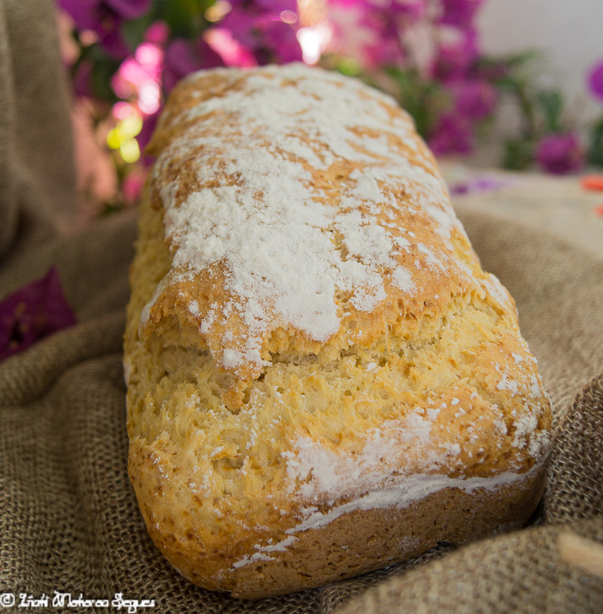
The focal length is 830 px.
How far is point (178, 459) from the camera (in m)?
0.268
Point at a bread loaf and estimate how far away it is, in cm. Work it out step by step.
Position in the image: (315, 344)
Endpoints: (253, 72), (367, 569)
Apparent size = √((367 − 253)² + (569 − 72)²) = 510 px
Physical size ≈ 17.0 cm
Depth = focal length × physical size / apparent size = 830 × 17.0 / 510 = 27.7 cm
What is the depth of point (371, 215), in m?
0.292
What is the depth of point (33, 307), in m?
0.367
